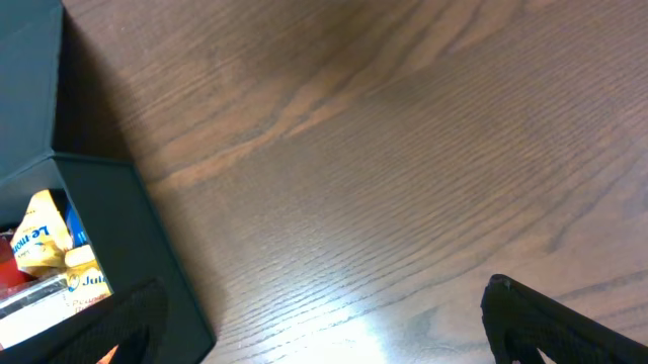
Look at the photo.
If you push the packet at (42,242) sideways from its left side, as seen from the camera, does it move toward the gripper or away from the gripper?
toward the gripper
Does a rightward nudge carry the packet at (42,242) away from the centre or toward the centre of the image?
toward the centre
